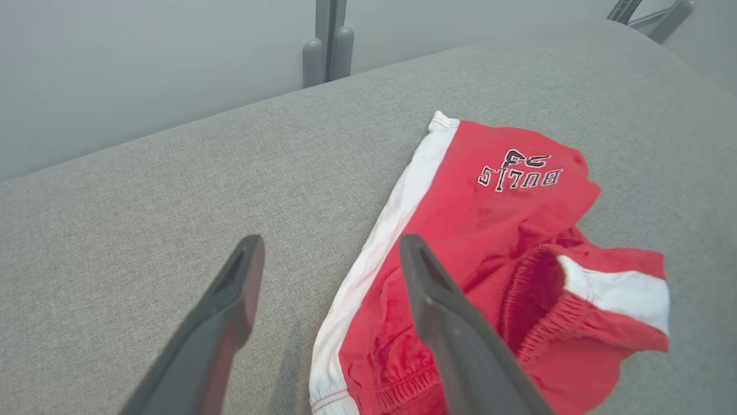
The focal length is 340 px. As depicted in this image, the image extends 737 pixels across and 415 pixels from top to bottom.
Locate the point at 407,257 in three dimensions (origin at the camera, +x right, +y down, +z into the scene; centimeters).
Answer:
(1.1, 1.4, 9.8)

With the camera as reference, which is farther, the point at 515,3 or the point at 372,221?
the point at 515,3

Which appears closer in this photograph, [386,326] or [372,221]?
[386,326]

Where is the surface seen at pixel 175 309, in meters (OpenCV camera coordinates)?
(-0.132, 0.070, 0.219)

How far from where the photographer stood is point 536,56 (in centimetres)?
45.7

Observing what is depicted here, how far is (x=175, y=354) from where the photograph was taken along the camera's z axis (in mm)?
61

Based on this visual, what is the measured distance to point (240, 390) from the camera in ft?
0.649

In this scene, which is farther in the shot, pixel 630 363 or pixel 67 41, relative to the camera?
pixel 67 41

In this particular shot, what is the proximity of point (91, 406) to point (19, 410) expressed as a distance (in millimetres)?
44

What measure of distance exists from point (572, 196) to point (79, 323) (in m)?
0.347

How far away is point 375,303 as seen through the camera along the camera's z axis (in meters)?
0.209

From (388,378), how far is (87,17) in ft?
1.765

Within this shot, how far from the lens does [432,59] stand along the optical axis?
0.437 meters

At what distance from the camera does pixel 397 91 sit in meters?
0.381

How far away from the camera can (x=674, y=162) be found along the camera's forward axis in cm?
37.7

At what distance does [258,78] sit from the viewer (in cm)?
60.5

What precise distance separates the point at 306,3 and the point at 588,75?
1.399 ft

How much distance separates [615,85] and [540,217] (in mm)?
324

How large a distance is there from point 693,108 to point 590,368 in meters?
0.430

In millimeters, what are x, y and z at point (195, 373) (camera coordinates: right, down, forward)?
(-32, 31, 59)

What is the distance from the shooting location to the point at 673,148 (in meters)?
0.390

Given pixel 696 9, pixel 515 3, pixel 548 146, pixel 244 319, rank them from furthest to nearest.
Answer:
pixel 696 9 > pixel 515 3 > pixel 548 146 > pixel 244 319

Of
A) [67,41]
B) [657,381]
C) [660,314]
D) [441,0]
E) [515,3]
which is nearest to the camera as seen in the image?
[660,314]
